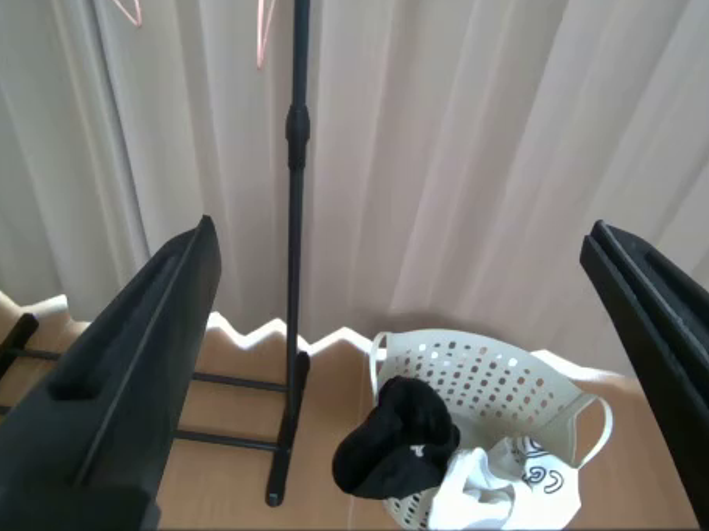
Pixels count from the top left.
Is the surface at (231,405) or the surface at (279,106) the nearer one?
The surface at (279,106)

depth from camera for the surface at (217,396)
Approximately 1323 mm

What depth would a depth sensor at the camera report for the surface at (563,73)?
Approximately 873 mm

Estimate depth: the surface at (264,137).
Approximately 1046 mm

